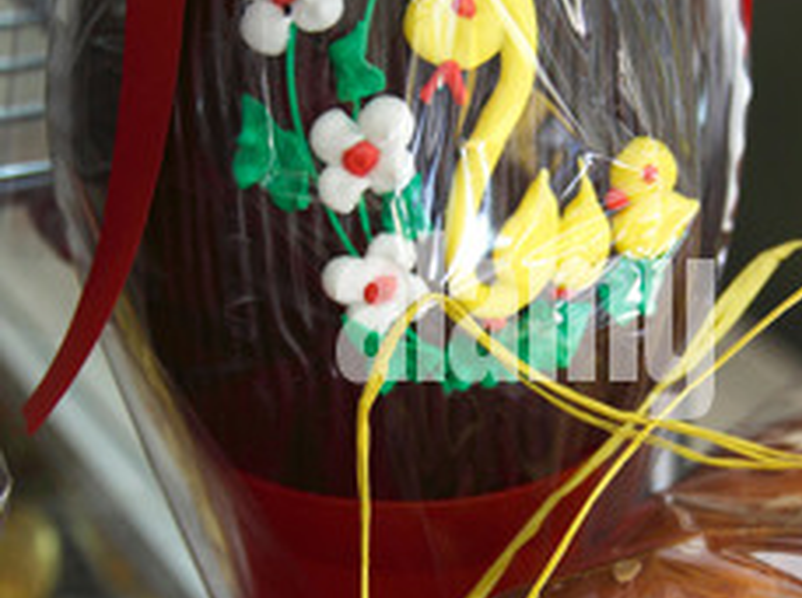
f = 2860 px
> What's the distance from my viewpoint to the yellow icing bird @ (467, 43) (cm)? A rough figure will do. Number only.
68
> Is it more than 100 cm from the camera to the orange icing duckling @ (646, 201)?
no
> From the orange icing duckling @ (646, 201), how far is the icing decoration @ (460, 54) (cm)? A rough figure will do. Number only.
7
> Let me know the depth of the spot at pixel (351, 190). Use cm. A rough figure will do. Number only.
68
> How far would I have to move to get from the spot at pixel (646, 347) to the yellow icing bird @ (467, 43) in a straight line (cm)? A rough figure will do. Number only.
10
> Estimate the camera's range to the spot at pixel (372, 337). Use cm. A rough figure will do. Number only.
70
> Measure the spot at pixel (372, 337) to the spot at pixel (351, 190), straight line. Use cm. A rough figure will do. Number only.
4
> What's the camera depth reading for the icing decoration @ (460, 54) (cm)? A rough figure will do. Number only.
68
